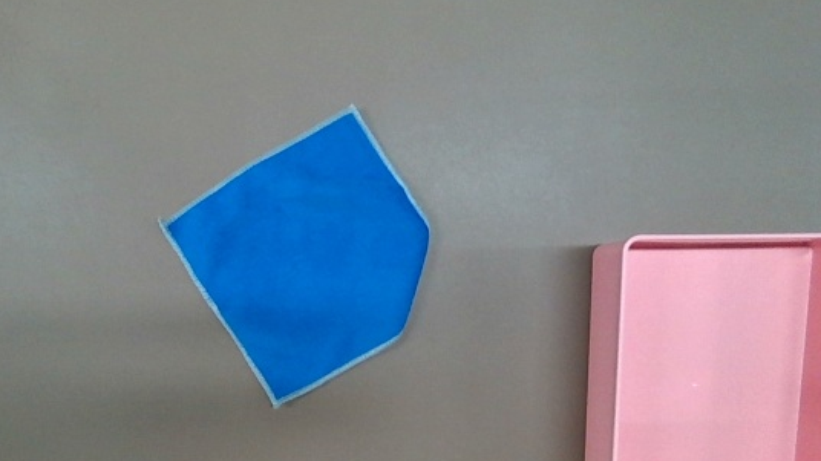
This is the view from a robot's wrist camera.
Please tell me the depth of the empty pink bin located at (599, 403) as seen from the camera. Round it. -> 58 cm
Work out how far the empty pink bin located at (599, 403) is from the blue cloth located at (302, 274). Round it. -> 33 cm
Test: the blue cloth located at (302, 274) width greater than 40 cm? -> no
